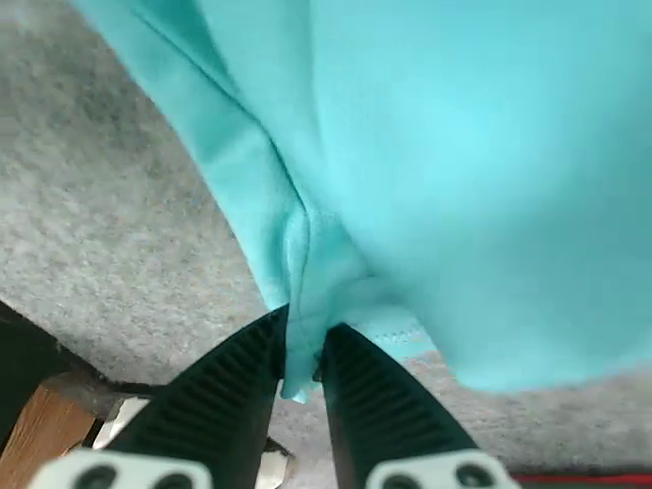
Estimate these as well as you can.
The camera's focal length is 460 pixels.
What's the z-distance of pixel [197, 448] from the camera? 8.2 centimeters.
Depth difference? pixel [66, 249] vs. pixel [222, 441]. 10.0 centimeters.
Depth check: is pixel [321, 68] in front of pixel [390, 454] from the camera's point of view? True or false? False.
Pixel [424, 126] — depth? 11.9 centimeters.
distance camera pixel [352, 93] 11.6 centimeters.
How far is it from pixel [390, 454] over to pixel [352, 93]? 8.3 centimeters.
